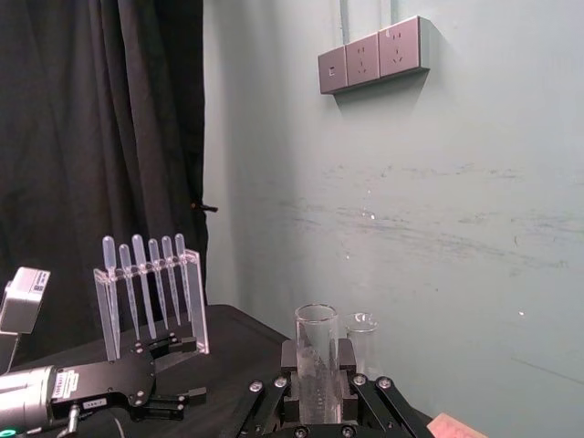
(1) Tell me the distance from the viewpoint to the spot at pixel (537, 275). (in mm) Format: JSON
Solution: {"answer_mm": 581}
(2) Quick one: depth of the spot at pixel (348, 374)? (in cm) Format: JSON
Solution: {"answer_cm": 15.2}
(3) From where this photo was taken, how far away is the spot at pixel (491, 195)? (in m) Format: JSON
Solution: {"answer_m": 0.615}
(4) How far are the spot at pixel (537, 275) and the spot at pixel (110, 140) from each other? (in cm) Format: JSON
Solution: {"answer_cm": 101.3}
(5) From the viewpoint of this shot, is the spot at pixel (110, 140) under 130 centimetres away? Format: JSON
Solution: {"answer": true}
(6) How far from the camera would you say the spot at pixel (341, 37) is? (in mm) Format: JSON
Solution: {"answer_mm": 807}
